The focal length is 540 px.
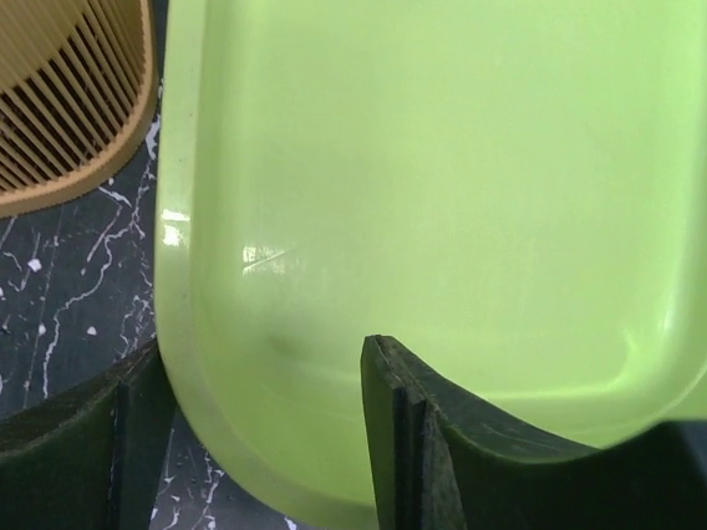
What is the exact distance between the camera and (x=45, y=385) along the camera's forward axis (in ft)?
0.900

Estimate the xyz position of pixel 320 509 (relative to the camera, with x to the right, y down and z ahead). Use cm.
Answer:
(-0.9, 6.3, 13.7)

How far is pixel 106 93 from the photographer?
25.0 cm

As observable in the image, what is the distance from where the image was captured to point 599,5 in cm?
26.8

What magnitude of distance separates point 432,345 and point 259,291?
7.8 centimetres

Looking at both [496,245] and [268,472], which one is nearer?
[268,472]

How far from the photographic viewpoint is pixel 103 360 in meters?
0.283

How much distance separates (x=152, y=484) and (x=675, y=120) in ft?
0.944

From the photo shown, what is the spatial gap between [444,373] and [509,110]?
119mm

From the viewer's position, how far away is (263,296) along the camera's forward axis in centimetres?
20.0

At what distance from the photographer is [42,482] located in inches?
2.46

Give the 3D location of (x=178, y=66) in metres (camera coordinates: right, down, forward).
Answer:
(-0.039, -0.044, 0.119)

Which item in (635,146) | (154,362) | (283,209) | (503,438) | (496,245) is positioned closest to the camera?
(503,438)

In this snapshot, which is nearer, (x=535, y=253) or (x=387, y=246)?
(x=387, y=246)

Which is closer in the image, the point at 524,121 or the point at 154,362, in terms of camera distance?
the point at 154,362

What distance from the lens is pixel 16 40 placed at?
18.0 centimetres

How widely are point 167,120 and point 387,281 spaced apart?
0.124 meters

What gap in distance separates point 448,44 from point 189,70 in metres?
0.149

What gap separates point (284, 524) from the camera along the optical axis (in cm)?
29.1

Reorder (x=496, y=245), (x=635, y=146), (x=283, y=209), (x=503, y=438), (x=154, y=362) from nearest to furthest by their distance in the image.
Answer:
(x=503, y=438)
(x=154, y=362)
(x=283, y=209)
(x=496, y=245)
(x=635, y=146)

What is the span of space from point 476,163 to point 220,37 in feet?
0.384

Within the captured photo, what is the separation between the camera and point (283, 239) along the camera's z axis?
0.204 metres

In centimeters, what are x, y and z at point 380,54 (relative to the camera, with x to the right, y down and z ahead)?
(1.0, -8.5, 22.3)
